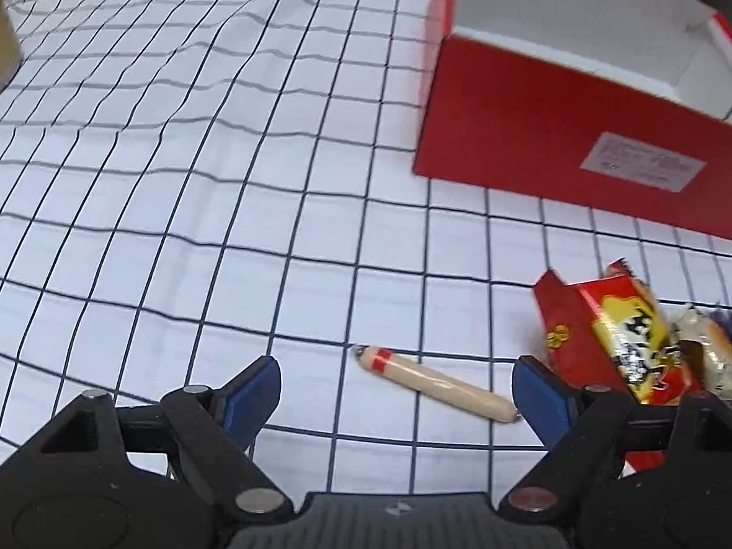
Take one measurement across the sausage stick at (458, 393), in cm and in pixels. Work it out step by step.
Actual size ≈ 9.4 cm
Opposite edges: (350, 348), (518, 419)
Apparent size = √((518 - 350)² + (419 - 348)²) = 182 px
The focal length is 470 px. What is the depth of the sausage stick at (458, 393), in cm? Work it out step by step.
Depth = focal length · actual size / apparent size = 470 · 9.4 / 182 = 24.3 cm
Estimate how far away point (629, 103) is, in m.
0.219
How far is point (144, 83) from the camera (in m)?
0.323
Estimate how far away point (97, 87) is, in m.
0.318
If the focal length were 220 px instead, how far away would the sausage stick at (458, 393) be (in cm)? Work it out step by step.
Depth = focal length · actual size / apparent size = 220 · 9.4 / 182 = 11.4 cm
